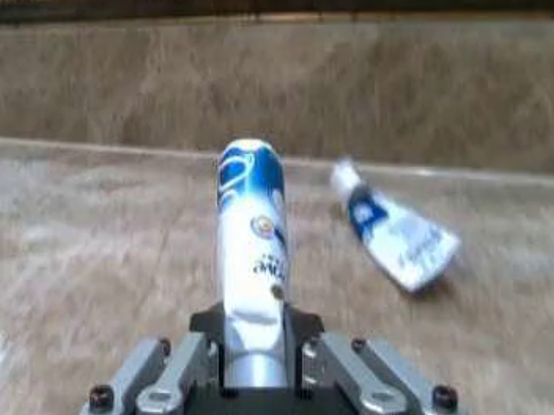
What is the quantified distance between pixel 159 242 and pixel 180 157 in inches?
6.55

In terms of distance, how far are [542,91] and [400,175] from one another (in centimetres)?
15.0

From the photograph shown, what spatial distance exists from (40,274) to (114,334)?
4.59 inches

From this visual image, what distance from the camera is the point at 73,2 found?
2.042 ft

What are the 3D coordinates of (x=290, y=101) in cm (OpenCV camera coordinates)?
(1.3, -9.3, 59.8)

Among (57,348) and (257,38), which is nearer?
(57,348)

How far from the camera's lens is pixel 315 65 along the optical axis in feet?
1.900

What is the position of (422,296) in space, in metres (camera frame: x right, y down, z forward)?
(0.112, 0.051, 0.417)

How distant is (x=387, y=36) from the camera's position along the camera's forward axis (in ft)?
1.812

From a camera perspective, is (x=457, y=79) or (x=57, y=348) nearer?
(x=57, y=348)

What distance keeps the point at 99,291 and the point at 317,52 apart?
1.000ft

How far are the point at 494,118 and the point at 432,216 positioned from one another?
0.116 meters

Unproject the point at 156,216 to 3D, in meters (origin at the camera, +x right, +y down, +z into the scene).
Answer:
(-0.129, 0.007, 0.533)

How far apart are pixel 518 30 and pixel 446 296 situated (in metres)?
0.237

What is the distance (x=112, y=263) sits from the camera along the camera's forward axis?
0.465 meters

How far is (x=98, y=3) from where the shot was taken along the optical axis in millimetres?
614

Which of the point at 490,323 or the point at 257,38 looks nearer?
the point at 490,323

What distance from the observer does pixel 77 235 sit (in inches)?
19.98

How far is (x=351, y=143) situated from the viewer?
23.51 inches

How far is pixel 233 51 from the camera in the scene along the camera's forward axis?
0.596m

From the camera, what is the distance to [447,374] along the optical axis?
0.353 meters
